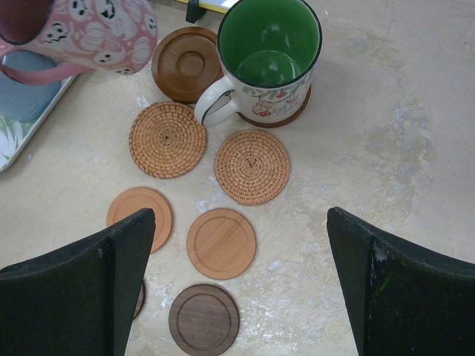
1. Do we move right or left to line up with the brown coaster near x=167, y=140?
left
2. would 0.4 metres of forward travel leave the gripper short of the green-lined mug
No.
3. distance gripper fingertips→the blue cup? Use m. Number only.
0.380
